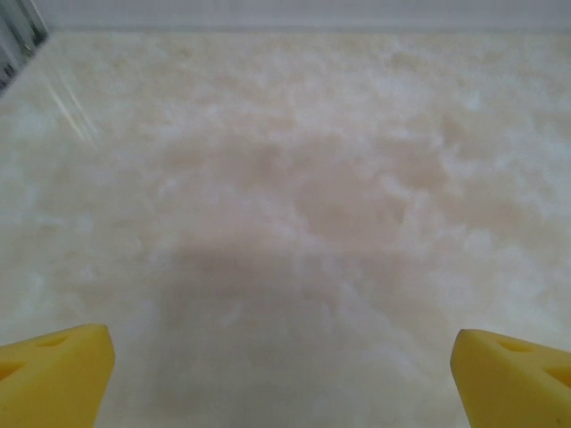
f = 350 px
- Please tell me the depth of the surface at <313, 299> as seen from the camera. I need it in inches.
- 7.6 in
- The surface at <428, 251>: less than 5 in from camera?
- no
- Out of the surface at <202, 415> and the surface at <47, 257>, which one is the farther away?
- the surface at <47, 257>
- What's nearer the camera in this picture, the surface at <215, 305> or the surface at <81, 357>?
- the surface at <81, 357>
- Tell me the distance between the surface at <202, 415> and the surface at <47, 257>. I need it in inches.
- 5.3 in
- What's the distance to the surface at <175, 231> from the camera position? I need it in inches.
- 8.7 in
